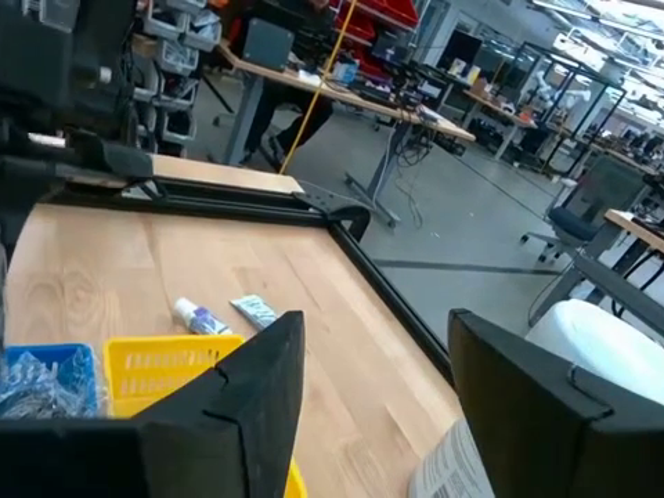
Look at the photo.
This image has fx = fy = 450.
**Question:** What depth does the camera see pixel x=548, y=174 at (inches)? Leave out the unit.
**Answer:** 205.3

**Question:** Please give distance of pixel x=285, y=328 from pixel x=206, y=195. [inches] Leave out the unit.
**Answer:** 23.9

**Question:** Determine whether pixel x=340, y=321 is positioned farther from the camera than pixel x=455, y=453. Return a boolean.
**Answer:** True

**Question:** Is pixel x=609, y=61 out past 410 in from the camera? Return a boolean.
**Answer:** False

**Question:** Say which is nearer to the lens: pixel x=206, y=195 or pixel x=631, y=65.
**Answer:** pixel x=206, y=195

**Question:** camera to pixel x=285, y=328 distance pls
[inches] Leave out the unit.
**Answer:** 3.6

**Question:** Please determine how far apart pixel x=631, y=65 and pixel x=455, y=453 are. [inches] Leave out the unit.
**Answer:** 225.0

